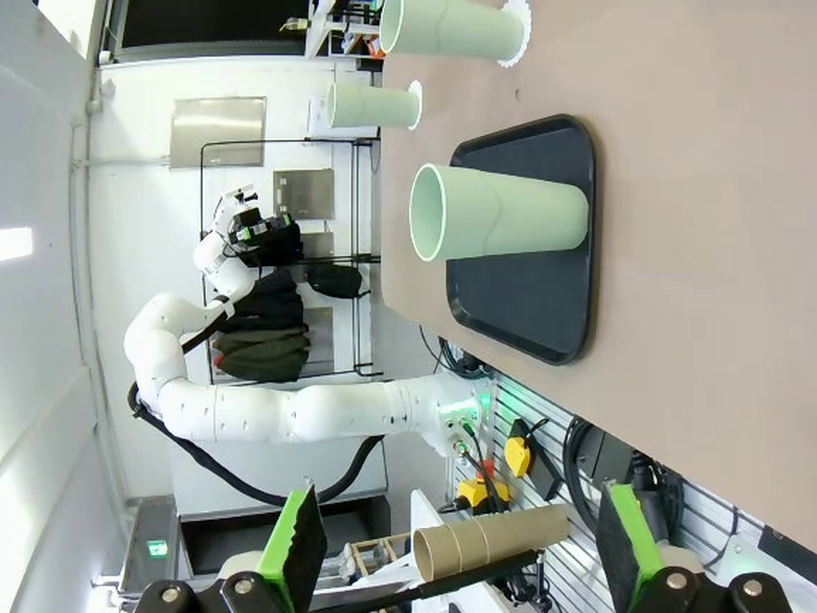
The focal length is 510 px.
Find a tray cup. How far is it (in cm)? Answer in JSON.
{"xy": [501, 213], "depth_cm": 42.6}
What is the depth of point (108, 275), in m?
3.742
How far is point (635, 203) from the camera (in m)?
0.415
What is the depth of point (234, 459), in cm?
433.9
